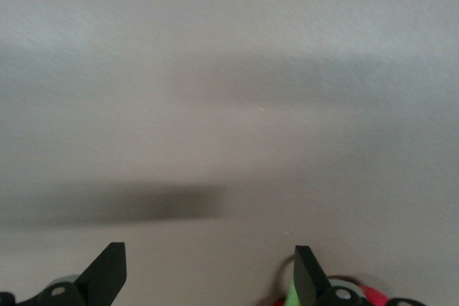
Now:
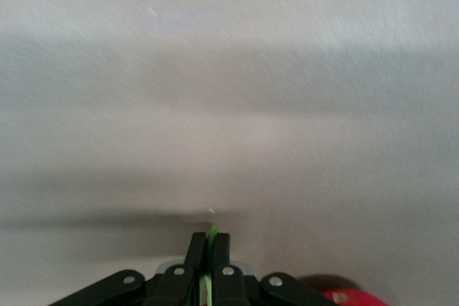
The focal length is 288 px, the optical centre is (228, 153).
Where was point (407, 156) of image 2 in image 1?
[417, 193]
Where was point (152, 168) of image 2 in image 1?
[252, 207]
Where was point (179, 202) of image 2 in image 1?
[267, 228]
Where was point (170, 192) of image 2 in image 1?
[261, 222]
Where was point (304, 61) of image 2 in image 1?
[353, 137]
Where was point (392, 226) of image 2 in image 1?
[406, 240]
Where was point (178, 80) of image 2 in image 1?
[274, 151]
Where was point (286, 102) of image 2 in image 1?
[340, 162]
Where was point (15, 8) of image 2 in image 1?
[179, 112]
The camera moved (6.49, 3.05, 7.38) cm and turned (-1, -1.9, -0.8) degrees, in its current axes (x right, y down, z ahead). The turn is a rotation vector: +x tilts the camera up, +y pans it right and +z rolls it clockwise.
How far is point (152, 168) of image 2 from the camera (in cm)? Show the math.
Same point in image 1: (252, 207)
Lens distortion: small
Corrected for the turn = (252, 207) rotated by (1, 1.9, 0.8) degrees = (261, 202)
Disparity in x = 261 - 152 = 109 px
Pixels from centre = 261 - 228 = 33 px
Depth = (focal length * move right - pixels from centre * move ahead) / disparity = (288 * 6.49 - 33 * 7.38) / 109 = (1869.12 - 243.54) / 109 = 1625.58 / 109 = 14.9 cm
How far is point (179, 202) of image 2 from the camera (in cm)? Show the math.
Same point in image 1: (267, 228)
Lens distortion: small
Corrected for the turn = (267, 228) rotated by (1, 1.9, 0.8) degrees = (276, 224)
Disparity in x = 276 - 179 = 97 px
Pixels from centre = 276 - 228 = 48 px
Depth = (focal length * move right - pixels from centre * move ahead) / disparity = (288 * 6.49 - 48 * 7.38) / 97 = (1869.12 - 354.24) / 97 = 1514.88 / 97 = 15.6 cm
